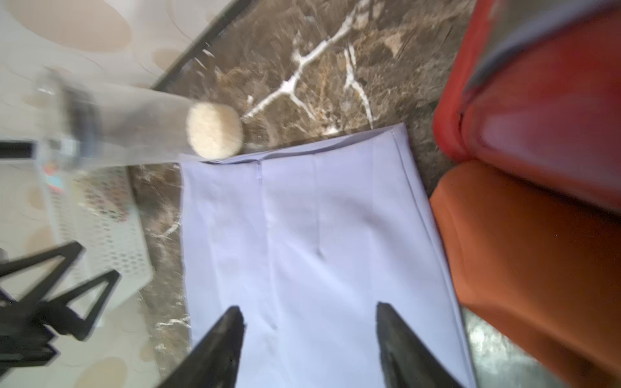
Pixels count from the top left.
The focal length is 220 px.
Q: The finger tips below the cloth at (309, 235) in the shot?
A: yep
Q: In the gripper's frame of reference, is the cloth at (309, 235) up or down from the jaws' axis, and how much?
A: down 5.7 cm
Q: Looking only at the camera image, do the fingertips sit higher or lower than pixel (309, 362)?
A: higher
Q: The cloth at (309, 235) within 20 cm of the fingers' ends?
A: yep
